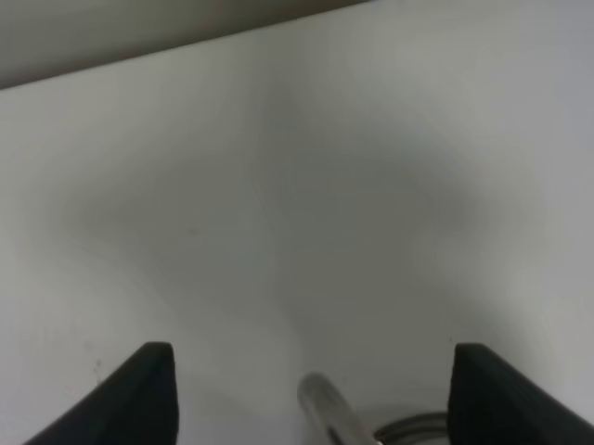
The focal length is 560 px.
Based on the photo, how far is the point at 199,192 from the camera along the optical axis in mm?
210

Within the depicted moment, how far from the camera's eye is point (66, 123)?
8.52 inches

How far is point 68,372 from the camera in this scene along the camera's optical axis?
0.198 metres

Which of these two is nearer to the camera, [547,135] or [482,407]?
[482,407]

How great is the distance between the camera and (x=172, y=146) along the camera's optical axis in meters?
0.214

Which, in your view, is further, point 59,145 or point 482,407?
point 59,145

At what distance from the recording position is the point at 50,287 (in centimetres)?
20.4

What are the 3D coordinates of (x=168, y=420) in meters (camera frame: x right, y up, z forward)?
(-0.023, -0.033, 0.097)

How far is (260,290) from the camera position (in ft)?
0.663

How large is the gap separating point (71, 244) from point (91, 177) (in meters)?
0.026

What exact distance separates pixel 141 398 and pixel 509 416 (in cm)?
5.9

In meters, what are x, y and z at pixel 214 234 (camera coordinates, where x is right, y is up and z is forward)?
(-0.032, -0.003, 0.207)

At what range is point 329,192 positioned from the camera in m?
0.211

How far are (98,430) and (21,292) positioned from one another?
0.454 ft

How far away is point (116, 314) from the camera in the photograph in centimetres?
20.3

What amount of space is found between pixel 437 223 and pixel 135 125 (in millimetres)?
120
